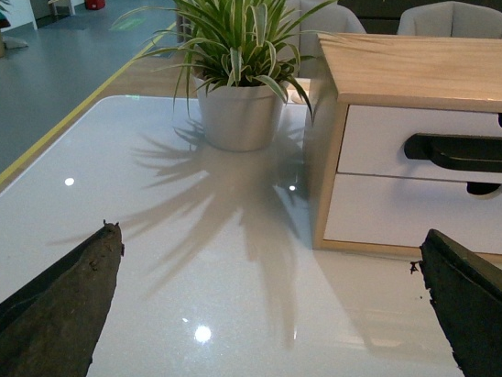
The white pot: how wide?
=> about 13.9 centimeters
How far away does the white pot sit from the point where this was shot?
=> about 60.4 centimeters
